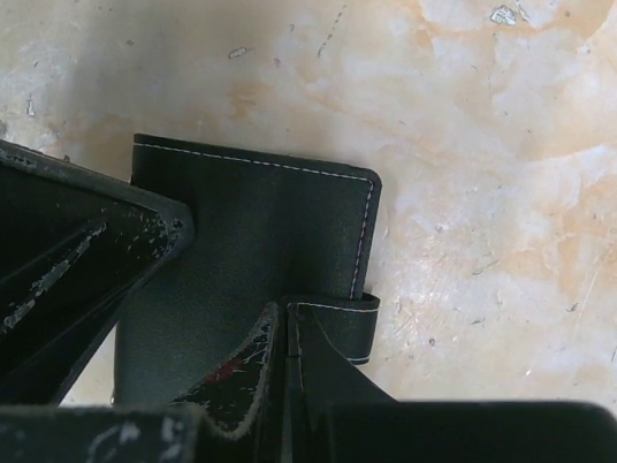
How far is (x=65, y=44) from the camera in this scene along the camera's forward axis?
0.532ft

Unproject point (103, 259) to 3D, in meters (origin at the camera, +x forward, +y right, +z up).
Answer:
(0.122, -0.051, -0.007)

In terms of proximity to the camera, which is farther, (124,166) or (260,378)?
(124,166)

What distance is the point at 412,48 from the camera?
16.2 centimetres

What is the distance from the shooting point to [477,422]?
3.3cm

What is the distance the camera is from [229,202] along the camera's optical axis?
6.32 inches

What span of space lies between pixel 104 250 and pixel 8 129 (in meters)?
0.077

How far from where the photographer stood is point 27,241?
10.1cm

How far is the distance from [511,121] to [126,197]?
12.3cm

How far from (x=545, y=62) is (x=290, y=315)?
116mm

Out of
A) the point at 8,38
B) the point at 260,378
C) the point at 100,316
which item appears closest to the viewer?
the point at 260,378

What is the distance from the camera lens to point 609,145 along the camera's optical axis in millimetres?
166

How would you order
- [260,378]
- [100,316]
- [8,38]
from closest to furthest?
[260,378], [100,316], [8,38]

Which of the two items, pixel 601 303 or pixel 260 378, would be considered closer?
pixel 260 378

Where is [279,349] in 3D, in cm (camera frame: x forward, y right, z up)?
(10.7, -0.6, -2.5)

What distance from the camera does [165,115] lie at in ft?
0.542

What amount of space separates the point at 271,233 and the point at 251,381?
7.9 centimetres

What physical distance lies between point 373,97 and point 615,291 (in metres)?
0.108

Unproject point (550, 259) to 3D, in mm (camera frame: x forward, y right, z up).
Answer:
(171, 83, -10)

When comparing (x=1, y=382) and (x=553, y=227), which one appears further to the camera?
(x=553, y=227)

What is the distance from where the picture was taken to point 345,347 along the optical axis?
0.165m

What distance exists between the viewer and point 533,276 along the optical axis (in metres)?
0.172

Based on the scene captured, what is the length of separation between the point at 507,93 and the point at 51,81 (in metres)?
0.150
